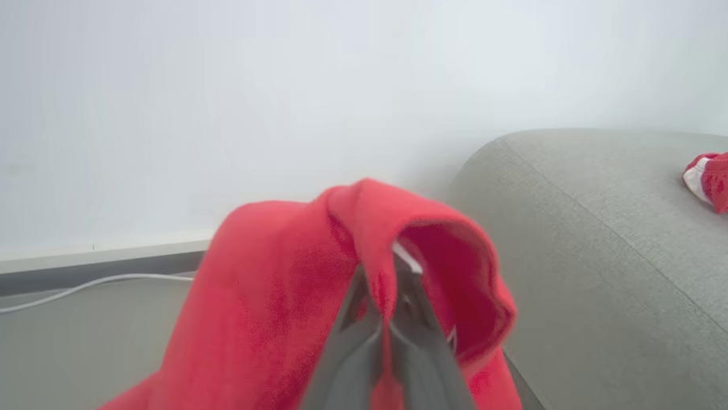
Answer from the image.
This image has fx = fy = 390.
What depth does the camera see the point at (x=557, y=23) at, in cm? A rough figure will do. The camera is 63 cm from the point at (x=557, y=23).
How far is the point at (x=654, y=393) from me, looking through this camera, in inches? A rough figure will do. 13 in from the camera.
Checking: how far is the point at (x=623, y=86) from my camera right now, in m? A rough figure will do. The point at (x=623, y=86) sits about 0.78 m away.
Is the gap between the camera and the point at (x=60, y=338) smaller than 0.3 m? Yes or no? No.
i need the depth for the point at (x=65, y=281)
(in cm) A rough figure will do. Close to 59 cm.
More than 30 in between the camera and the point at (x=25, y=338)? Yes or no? No.
